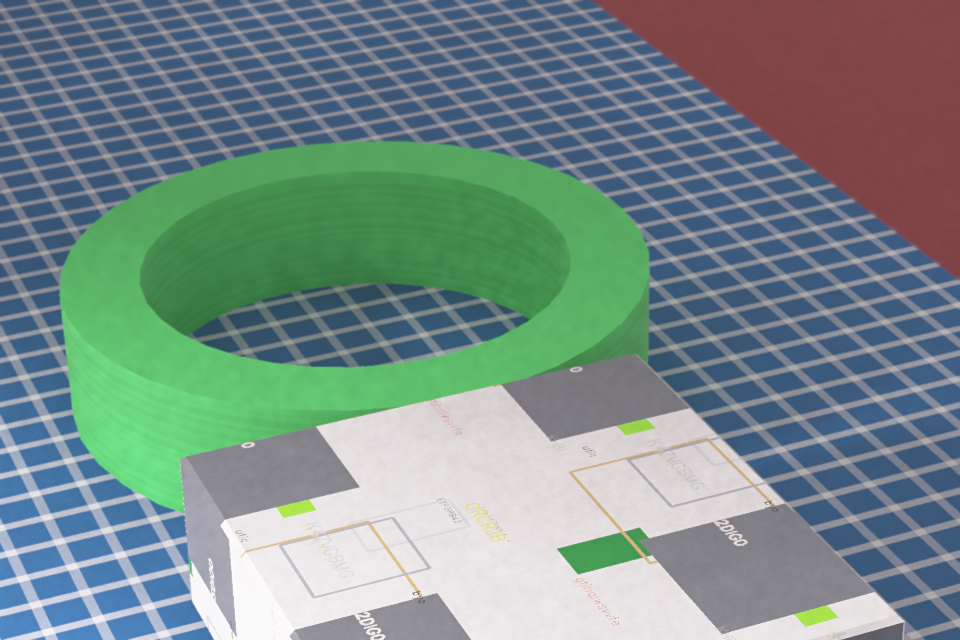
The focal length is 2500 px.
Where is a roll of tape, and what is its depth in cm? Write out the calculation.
Position in the image: (324, 240)
Opposite edges: (69, 380), (616, 204)
Span in pixels = sqrt((616 - 69)^2 + (380 - 204)^2) = 575 px
Real span: about 10.5 cm
Distance = focal length * real span / span in pixels = 2500 * 10.5 / 575 = 45.7 cm
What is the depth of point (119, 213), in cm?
46.1
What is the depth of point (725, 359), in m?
0.46
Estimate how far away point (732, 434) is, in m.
0.43
